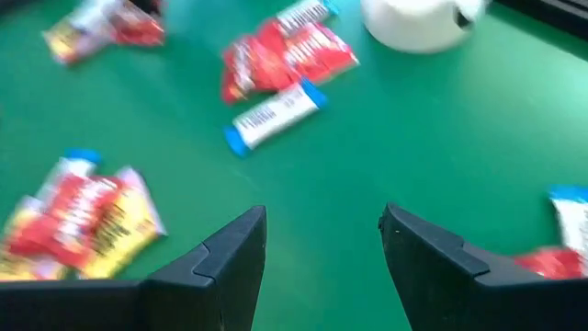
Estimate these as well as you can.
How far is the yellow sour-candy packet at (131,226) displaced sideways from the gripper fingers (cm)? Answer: 14.8 cm left
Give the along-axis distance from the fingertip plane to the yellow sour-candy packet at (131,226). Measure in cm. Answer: about 11.4 cm
